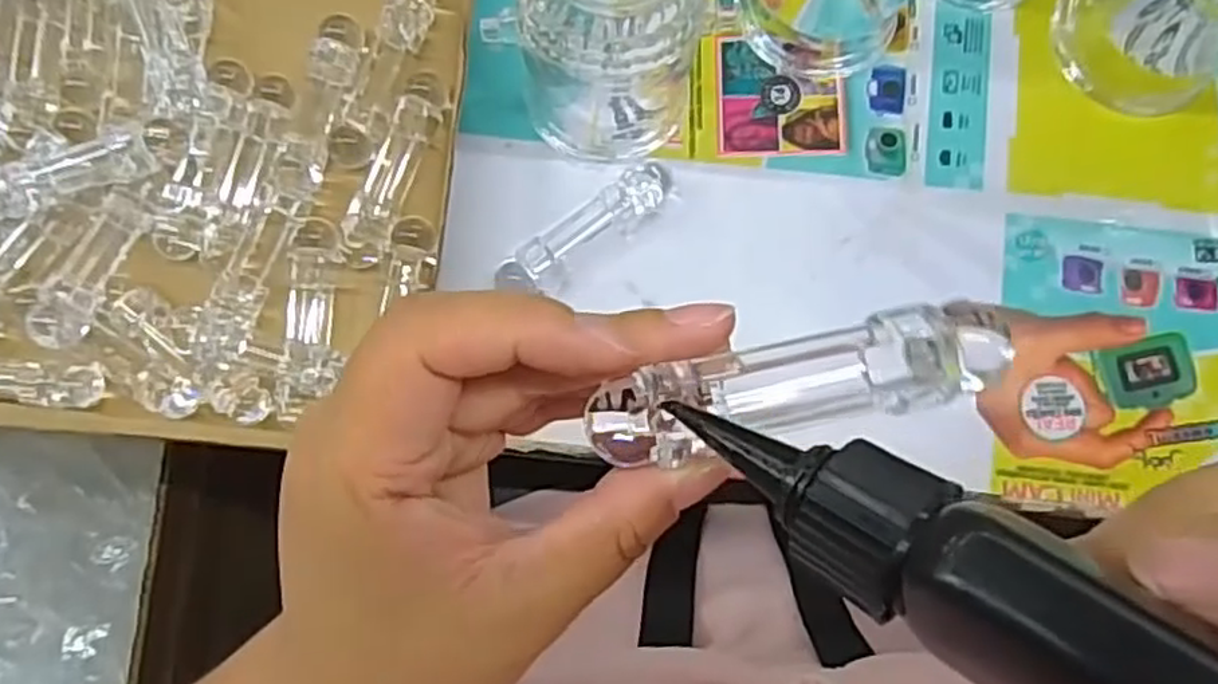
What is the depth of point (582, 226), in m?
0.399
